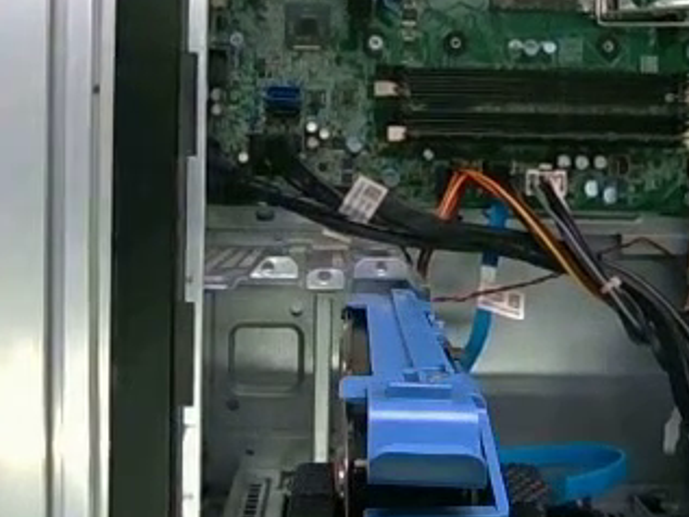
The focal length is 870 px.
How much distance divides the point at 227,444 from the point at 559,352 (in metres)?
0.17

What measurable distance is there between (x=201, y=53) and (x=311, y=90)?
0.500ft

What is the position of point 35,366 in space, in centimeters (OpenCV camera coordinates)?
(-15.4, 5.3, 43.9)

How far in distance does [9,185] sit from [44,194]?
0.059 ft

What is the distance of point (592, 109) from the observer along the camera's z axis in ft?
1.33

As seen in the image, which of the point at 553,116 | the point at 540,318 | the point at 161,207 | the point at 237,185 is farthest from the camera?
the point at 540,318

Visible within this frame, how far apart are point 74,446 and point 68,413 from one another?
0.02 metres

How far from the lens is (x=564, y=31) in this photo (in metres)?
0.41

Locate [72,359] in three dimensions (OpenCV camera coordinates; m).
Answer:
(-0.136, 0.050, 0.439)

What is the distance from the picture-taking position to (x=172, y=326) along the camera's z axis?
26.3 centimetres

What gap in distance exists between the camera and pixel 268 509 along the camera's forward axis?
391mm

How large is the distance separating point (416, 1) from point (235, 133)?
108 millimetres

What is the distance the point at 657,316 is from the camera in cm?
35.9

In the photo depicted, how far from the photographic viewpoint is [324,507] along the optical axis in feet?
0.46

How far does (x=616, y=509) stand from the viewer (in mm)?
443

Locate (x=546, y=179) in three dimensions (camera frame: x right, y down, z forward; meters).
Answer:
(0.092, -0.037, 0.391)

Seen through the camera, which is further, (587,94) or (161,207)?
(587,94)

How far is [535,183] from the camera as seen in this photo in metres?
0.39

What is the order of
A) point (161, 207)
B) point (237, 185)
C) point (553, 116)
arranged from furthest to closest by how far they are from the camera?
point (553, 116), point (237, 185), point (161, 207)

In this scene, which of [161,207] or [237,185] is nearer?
[161,207]

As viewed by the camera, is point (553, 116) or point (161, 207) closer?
point (161, 207)

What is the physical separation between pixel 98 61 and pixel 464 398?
0.34 meters

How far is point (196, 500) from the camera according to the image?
0.28 meters
